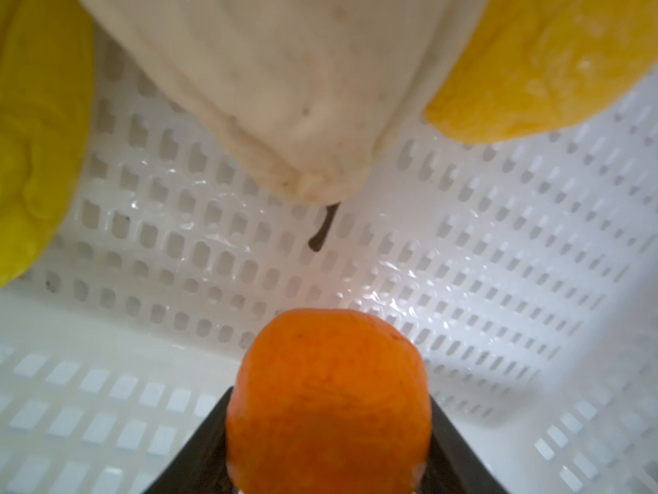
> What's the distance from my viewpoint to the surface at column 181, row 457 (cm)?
That's 6.4cm.
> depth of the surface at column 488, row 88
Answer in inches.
That's 2.5in.
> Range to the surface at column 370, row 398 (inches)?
Roughly 2.6in.
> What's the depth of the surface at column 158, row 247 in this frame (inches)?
It's roughly 4.2in from the lens.
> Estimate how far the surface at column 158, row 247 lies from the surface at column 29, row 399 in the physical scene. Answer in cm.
It comes to 5.7cm.
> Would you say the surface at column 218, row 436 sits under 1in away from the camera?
Nope
